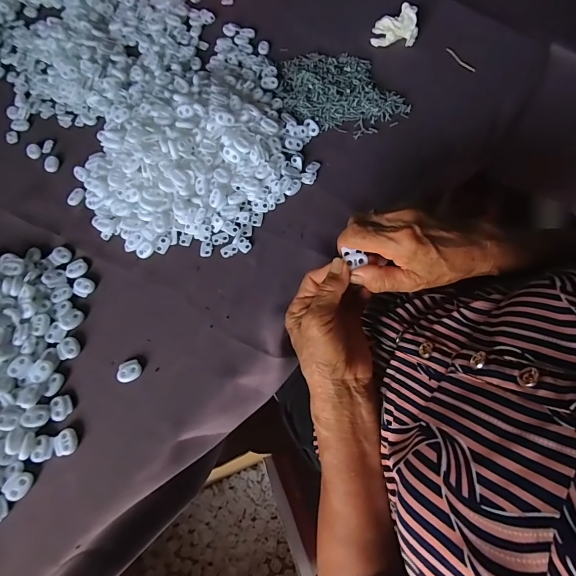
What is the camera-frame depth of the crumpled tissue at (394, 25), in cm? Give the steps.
Opposite edges: (371, 30), (418, 30)
Physical span across the view ≈ 6.5 cm
Span in pixels = 418 - 371 = 47 px
Focal length ≈ 370 px
Distance = focal length × physical span / span in pixels = 370 × 6.5 / 47 = 51.2 cm
